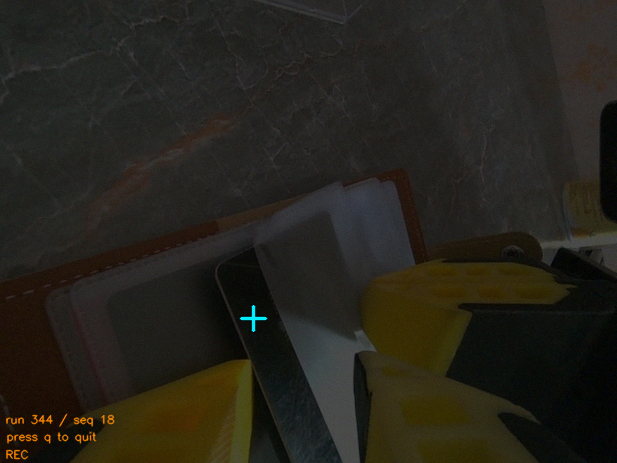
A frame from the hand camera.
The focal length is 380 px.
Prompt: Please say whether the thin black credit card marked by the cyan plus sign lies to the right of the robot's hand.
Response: No.

